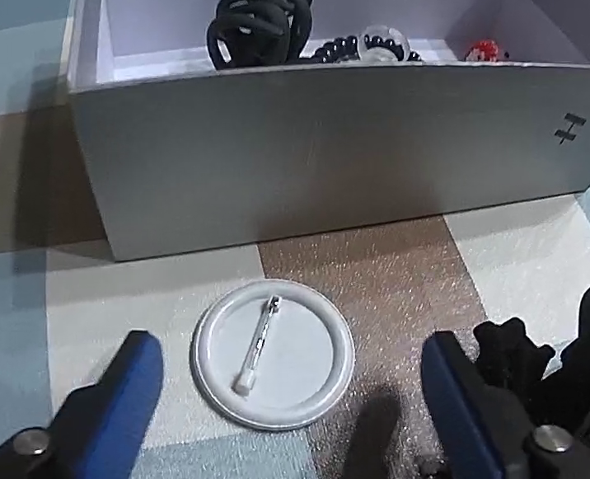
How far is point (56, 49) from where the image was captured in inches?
7.48

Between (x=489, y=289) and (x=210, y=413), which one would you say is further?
(x=489, y=289)

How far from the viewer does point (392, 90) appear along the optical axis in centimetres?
11.1

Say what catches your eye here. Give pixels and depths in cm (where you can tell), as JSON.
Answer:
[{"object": "black coil tie", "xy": [365, 46]}, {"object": "open silver box", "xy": [357, 139], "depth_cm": 12.3}]

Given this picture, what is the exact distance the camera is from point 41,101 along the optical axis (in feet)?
0.57

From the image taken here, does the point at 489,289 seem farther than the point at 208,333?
Yes

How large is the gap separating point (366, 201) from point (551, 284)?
0.07 m

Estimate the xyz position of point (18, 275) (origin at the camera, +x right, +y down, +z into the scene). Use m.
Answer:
(-0.082, 0.012, 0.135)

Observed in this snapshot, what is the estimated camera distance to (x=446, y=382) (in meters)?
0.10

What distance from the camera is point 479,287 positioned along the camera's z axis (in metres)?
0.15

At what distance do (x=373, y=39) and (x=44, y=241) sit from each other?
0.472 feet

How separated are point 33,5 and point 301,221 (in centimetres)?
18.1

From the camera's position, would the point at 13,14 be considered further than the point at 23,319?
Yes

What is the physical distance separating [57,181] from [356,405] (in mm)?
116

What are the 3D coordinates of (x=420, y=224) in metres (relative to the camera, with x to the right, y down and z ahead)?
(0.041, -0.005, 0.163)

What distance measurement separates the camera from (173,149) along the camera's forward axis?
109mm

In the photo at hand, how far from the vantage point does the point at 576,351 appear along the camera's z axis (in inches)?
4.38

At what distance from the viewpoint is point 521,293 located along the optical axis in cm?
15.4
